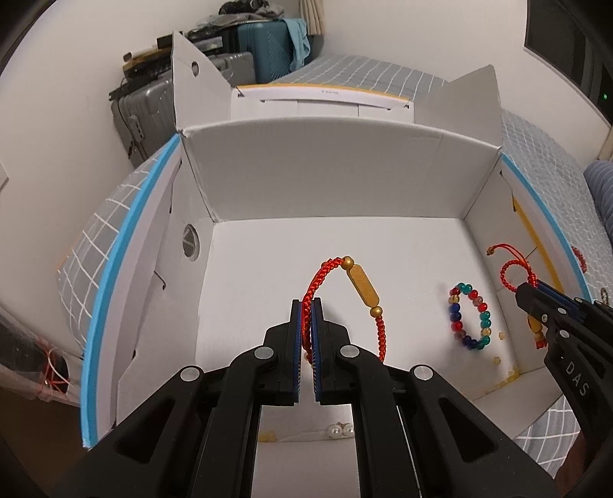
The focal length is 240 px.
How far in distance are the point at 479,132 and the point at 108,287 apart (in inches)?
14.85

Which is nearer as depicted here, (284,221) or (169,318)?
(169,318)

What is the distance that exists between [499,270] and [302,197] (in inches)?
9.46

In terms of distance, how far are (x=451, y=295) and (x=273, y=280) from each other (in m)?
0.18

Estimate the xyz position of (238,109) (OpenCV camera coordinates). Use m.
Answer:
(-0.114, -0.245, 0.343)

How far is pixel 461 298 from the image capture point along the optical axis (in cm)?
20.2

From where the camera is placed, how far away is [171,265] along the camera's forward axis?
0.512 feet

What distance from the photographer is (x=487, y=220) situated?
0.720 feet

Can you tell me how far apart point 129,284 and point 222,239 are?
0.14m

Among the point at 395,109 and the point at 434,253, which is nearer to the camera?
the point at 434,253

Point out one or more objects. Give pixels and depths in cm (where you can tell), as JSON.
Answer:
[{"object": "white cardboard box", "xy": [326, 180], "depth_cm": 21.8}, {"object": "red cord bracelet", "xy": [360, 284]}]

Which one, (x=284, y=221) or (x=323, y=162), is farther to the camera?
(x=284, y=221)

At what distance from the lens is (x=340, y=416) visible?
0.15 m

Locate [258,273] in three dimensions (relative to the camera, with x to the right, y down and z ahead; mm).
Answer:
(-44, 21, 220)

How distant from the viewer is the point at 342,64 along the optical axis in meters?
0.75

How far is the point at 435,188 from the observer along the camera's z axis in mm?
228

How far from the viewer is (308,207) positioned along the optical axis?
0.811ft

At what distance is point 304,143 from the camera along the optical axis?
0.18 meters
